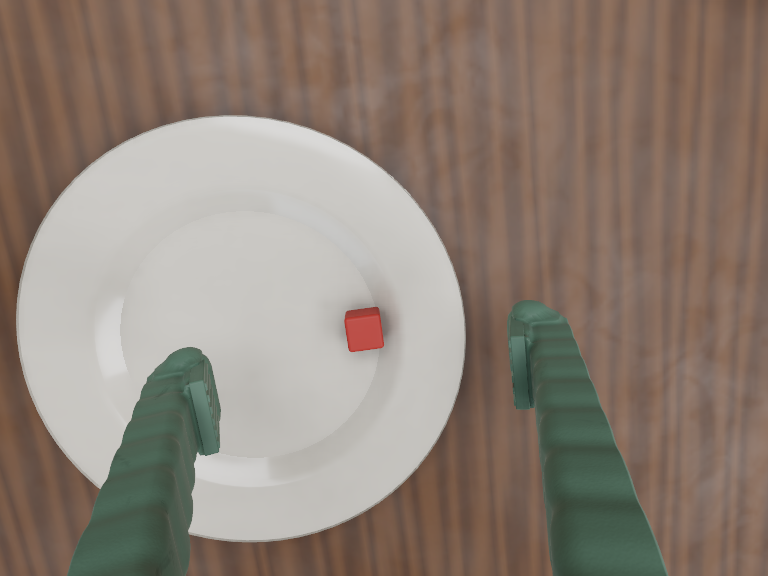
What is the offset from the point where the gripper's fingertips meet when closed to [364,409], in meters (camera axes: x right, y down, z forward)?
(-0.002, 0.040, 0.066)

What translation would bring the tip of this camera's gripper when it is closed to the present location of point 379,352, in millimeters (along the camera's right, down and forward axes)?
(7, 4, 62)

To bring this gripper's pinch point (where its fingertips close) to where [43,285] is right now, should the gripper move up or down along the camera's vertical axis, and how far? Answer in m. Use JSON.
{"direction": "up", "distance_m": 0.038}

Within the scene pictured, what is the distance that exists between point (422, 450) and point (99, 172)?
24.6 centimetres

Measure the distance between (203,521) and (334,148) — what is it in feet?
0.802

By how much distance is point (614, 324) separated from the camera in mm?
302

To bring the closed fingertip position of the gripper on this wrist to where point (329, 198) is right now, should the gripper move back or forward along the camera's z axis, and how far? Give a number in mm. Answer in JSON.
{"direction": "forward", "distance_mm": 33}

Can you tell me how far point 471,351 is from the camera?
0.301 metres

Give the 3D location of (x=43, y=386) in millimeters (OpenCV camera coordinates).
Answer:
(-201, 58, 276)

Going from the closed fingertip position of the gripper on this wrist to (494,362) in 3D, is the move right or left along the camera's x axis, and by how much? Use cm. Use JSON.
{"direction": "right", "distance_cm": 8.2}

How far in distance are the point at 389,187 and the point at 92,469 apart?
0.248 meters

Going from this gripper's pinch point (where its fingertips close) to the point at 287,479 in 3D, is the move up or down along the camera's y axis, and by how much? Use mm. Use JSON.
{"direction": "down", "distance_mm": 85}

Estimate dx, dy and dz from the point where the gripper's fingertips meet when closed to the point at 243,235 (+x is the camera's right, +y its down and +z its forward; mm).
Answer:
(-73, -68, 46)

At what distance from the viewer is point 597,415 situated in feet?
0.406

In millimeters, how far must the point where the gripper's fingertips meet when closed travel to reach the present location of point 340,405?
80

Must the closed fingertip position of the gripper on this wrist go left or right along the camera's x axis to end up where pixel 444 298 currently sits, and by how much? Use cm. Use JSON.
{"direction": "right", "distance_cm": 4.6}

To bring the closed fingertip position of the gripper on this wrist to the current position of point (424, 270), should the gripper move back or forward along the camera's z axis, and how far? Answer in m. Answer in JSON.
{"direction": "forward", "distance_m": 0.042}

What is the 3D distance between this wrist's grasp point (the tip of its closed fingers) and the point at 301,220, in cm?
9.6

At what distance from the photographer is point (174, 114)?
0.875 ft

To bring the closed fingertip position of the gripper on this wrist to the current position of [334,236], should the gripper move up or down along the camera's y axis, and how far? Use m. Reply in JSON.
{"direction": "up", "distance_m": 0.067}
